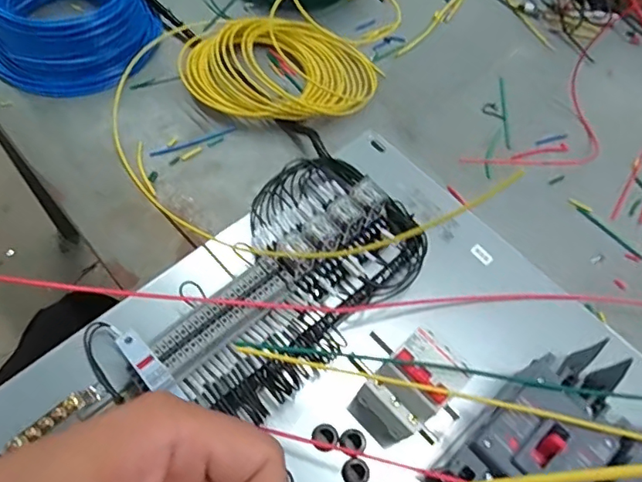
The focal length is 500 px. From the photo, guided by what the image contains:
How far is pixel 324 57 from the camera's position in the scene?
64.1 centimetres

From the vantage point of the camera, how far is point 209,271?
1.574ft

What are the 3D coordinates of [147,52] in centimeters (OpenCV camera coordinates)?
(-21.1, -22.8, 60.8)

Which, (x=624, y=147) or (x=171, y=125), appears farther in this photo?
(x=624, y=147)

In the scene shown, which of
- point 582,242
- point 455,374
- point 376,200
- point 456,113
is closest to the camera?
point 455,374

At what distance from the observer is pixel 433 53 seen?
0.687 m

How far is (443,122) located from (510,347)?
0.938 ft

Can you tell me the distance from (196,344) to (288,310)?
0.270 ft

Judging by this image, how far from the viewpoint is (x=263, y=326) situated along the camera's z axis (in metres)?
0.420

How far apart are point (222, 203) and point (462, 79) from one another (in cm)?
35.7

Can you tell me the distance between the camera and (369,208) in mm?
459

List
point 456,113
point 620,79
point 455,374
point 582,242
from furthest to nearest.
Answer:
point 620,79 > point 456,113 > point 582,242 > point 455,374

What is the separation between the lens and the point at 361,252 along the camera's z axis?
0.484 metres

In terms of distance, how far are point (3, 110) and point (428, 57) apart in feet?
1.717

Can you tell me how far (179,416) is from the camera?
0.590 feet

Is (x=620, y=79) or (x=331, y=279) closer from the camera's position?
(x=331, y=279)

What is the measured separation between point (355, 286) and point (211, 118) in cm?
27.9

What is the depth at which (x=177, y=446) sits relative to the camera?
17.5 centimetres

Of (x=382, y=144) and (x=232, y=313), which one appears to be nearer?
(x=232, y=313)

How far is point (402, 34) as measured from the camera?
700 mm

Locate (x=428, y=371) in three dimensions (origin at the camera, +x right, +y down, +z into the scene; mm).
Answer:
(80, 99, 381)

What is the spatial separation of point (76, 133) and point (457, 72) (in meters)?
0.477

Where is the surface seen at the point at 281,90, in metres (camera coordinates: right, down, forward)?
(-0.048, -0.179, 0.608)
